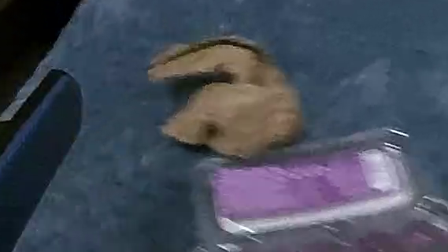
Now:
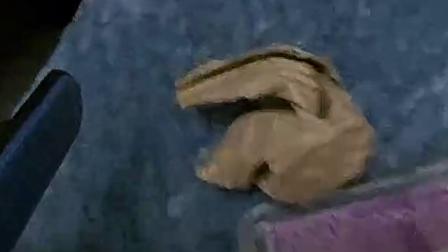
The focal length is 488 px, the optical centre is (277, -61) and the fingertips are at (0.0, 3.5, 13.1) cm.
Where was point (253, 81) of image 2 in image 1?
[206, 61]
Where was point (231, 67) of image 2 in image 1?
[191, 51]
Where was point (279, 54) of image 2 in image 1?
[226, 42]
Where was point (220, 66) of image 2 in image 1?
[182, 50]
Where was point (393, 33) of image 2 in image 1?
[330, 36]
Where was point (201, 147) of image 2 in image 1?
[168, 116]
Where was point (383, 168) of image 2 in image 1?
[310, 137]
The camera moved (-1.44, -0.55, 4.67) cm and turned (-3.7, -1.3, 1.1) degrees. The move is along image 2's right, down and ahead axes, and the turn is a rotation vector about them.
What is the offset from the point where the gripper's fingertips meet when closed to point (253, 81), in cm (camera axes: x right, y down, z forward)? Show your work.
In image 1: (206, 61)
Lens distortion: small
Without the rotation = (206, 61) rotated by (3.7, 1.3, -1.1) degrees = (220, 29)
Parallax in y = 29 - 81 = -52 px
Pixels from centre = 29 - (-61) = 90 px
Depth = (focal length × move down - pixels from centre × move ahead) / parallax = (488 × (-0.55) - 90 × 4.67) / (-52) = (-268.4 - 420.3) / (-52) = -688.7 / (-52) = 13.2 cm
Right of the camera ≈ -0.7 cm
Down from the camera ≈ 4.0 cm
From the fingertips = (right, down, depth) - fingertips = (-0.7, 4.0, 13.2) - (0.0, 3.5, 13.1) = (-0.7, 0.5, 0.1) cm
Between the fingers? yes
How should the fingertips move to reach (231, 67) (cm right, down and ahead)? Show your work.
In image 1: (191, 51)
Lens distortion: small
Without the rotation = (191, 51) rotated by (3.7, 1.3, -1.1) degrees = (205, 19)
Parallax in y = 19 - 67 = -48 px
Pixels from centre = 19 - (-61) = 80 px
Depth = (focal length × move down - pixels from centre × move ahead) / parallax = (488 × (-0.55) - 80 × 4.67) / (-48) = (-268.4 - 373.6) / (-48) = -642 / (-48) = 13.4 cm
Right of the camera = (x - centre x) × depth / focal length = (231 - 277) × 13.4 / 488 = -1.3 cm
Down from the camera = (y - centre y) × depth / focal length = (67 - (-61)) × 13.4 / 488 = 3.5 cm
From the fingertips = (right, down, depth) - fingertips = (-1.3, 3.5, 13.4) - (0.0, 3.5, 13.1) = (-1.3, 0.0, 0.3) cm
Between the fingers? yes
